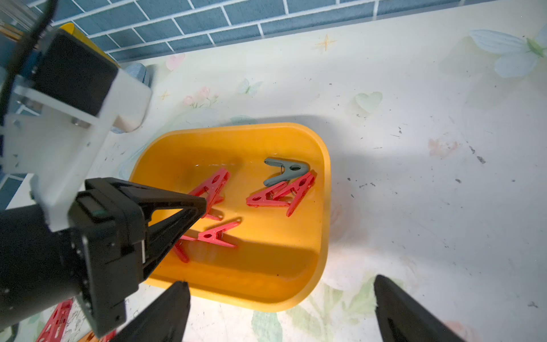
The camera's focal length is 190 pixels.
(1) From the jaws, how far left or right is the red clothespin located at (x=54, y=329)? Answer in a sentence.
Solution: The off-center distance of the red clothespin located at (x=54, y=329) from the gripper centerline is 312 millimeters to the left.
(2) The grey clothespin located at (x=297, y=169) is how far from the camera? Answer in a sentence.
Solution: The picture puts the grey clothespin located at (x=297, y=169) at a depth of 248 millimeters.
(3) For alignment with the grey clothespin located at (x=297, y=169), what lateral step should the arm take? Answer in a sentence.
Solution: Centering the tool tip on the grey clothespin located at (x=297, y=169) calls for a sideways translation of 26 millimeters to the right.
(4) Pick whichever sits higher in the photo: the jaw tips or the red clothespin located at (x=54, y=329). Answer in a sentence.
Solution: In the photo, the jaw tips appear higher than the red clothespin located at (x=54, y=329).
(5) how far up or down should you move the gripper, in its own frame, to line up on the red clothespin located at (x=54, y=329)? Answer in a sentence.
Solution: The up/down offset of the red clothespin located at (x=54, y=329) from the tool axis, in the gripper's own frame, is 208 millimeters down.
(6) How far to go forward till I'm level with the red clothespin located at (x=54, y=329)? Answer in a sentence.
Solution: Projected onto the approach axis, the distance from the fingertips to the red clothespin located at (x=54, y=329) comes to 86 millimeters.
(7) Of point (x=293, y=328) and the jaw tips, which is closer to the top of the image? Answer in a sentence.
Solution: The jaw tips are nearer the top of the image than point (x=293, y=328).
